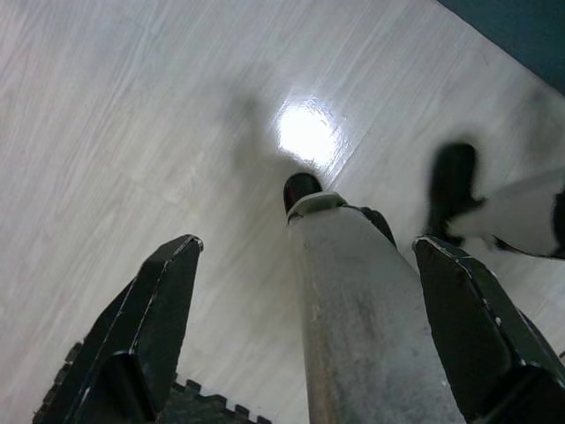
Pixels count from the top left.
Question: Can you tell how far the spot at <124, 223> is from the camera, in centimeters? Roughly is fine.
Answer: roughly 61 centimeters

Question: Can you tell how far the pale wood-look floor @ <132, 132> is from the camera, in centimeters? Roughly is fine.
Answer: roughly 58 centimeters

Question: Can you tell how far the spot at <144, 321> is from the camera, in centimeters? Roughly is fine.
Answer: roughly 7 centimeters

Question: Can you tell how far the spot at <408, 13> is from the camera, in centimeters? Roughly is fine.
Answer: roughly 56 centimeters

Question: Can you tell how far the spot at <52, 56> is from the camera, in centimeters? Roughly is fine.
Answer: roughly 56 centimeters

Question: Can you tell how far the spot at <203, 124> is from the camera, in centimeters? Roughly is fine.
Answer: roughly 58 centimeters

